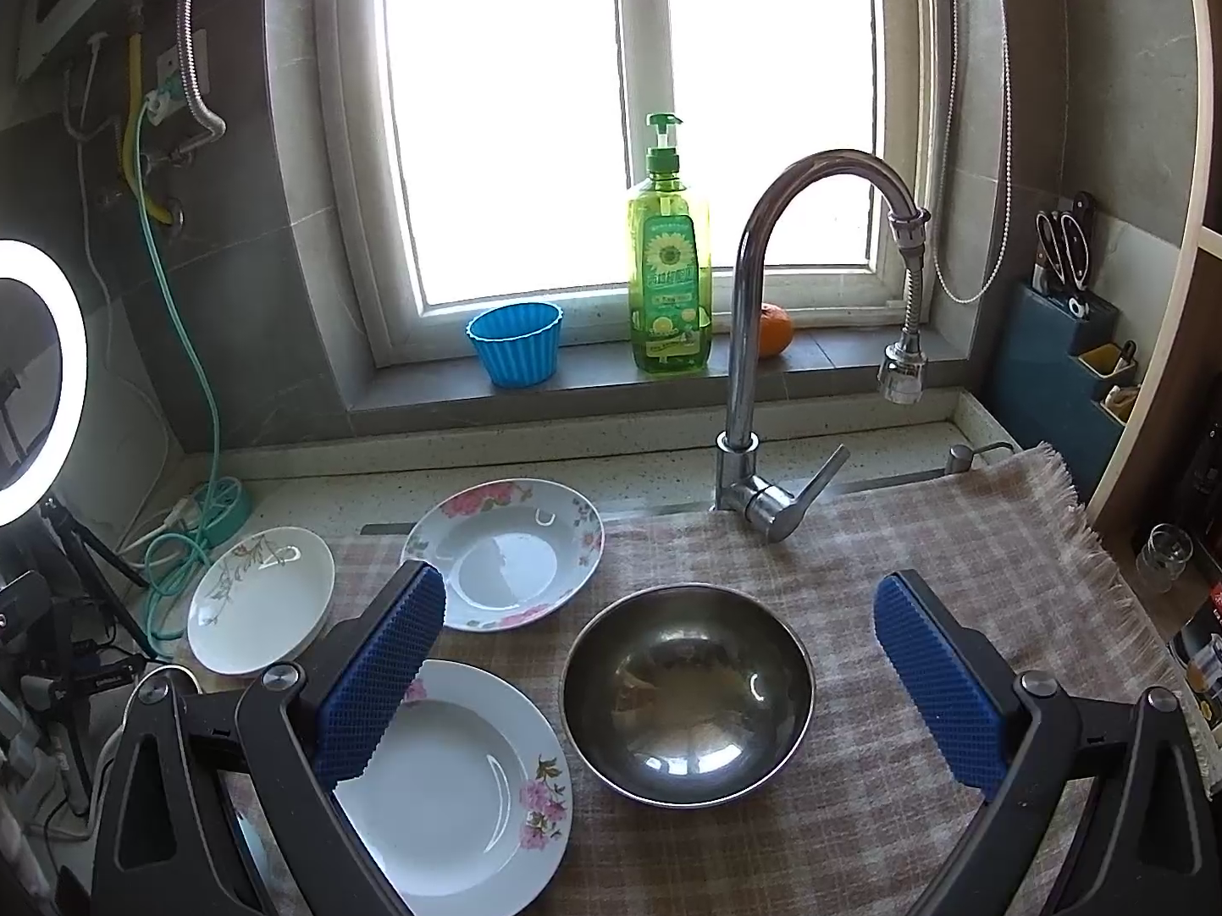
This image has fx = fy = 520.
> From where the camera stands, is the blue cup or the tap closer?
The tap.
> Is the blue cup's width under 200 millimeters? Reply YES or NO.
YES.
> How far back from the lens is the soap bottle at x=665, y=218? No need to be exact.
494 millimeters.
